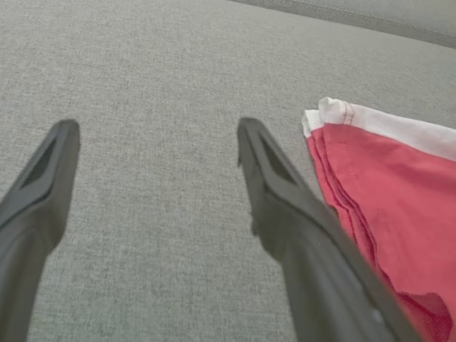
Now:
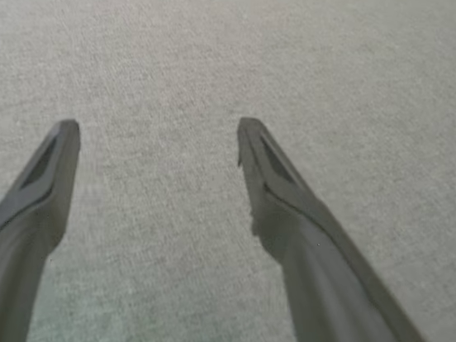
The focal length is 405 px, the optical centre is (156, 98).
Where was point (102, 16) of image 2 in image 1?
[270, 41]
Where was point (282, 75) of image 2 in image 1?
[385, 107]
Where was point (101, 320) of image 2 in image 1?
hidden
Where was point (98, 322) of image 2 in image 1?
hidden
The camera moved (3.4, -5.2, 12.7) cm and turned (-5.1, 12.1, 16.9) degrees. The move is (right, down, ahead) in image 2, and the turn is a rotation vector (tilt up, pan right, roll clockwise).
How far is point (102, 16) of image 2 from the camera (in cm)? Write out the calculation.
In image 1: (270, 41)
Lens distortion: small
Corrected for the turn = (270, 41) rotated by (5.1, -12.1, -16.9) degrees = (158, -12)
Parallax in x = 158 - 102 = 56 px
Pixels from centre = 158 - 156 = 2 px
Depth = (focal length * move right - pixels from centre * move ahead) / parallax = (405 * 3.4 - 2 * 12.7) / 56 = (1377 - 25.4) / 56 = 1351.6 / 56 = 24.1 cm
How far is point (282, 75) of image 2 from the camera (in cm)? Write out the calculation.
In image 1: (385, 107)
Lens distortion: small
Corrected for the turn = (385, 107) rotated by (5.1, -12.1, -16.9) degrees = (274, 22)
Parallax in y = 22 - 75 = -53 px
Pixels from centre = 22 - 98 = -76 px
Depth = (focal length * move down - pixels from centre * move ahead) / parallax = (405 * (-5.2) - (-76) * 12.7) / (-53) = (-2106 - (-965.2)) / (-53) = -1140.8 / (-53) = 21.5 cm
